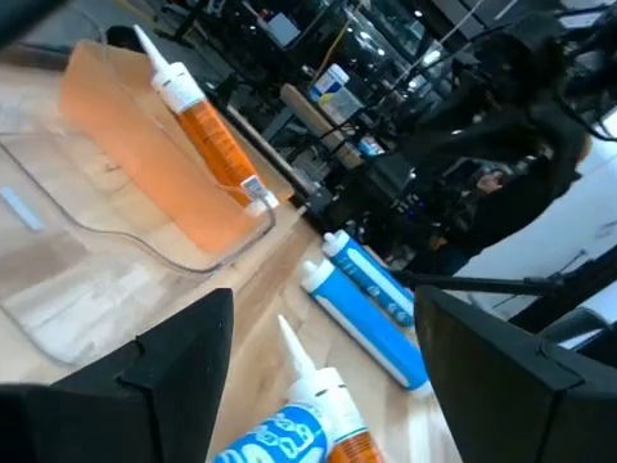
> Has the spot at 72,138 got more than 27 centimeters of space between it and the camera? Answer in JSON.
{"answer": true}
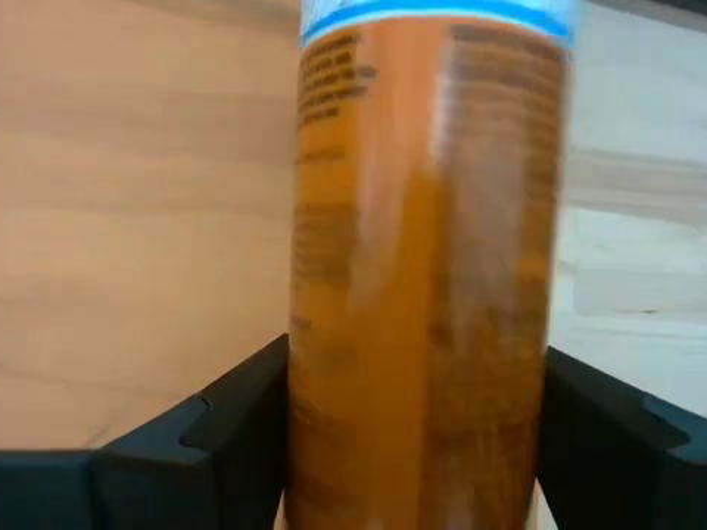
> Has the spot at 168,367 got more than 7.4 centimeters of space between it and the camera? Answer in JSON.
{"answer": true}
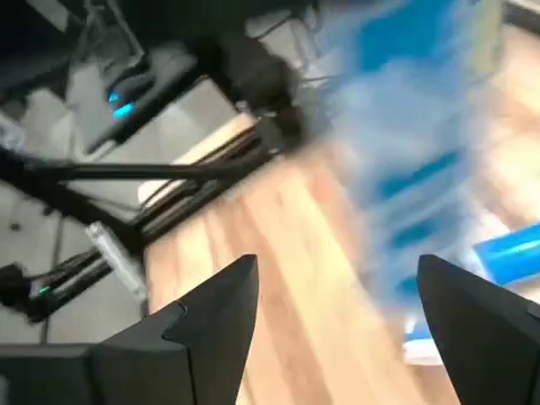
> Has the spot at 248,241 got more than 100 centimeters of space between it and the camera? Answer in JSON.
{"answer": false}
